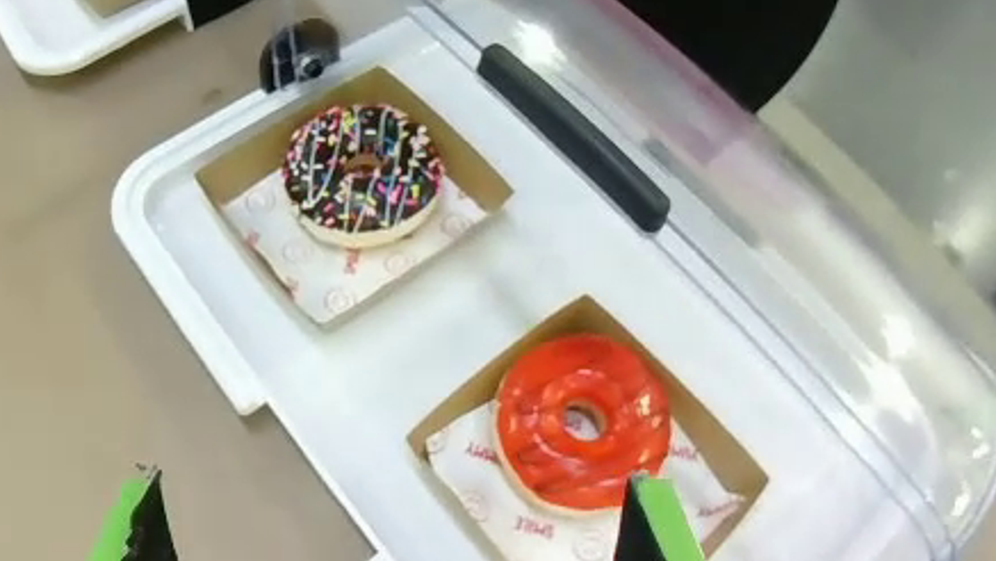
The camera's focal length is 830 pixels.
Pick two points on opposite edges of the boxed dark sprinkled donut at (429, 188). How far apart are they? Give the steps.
Real size ≈ 12.8 cm
Edges: (296, 105), (413, 270)
Size in the image = √((413 - 296)² + (270 - 105)²) = 202 px
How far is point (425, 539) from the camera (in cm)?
40.1
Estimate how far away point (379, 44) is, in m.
0.542
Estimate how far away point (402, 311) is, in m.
0.465
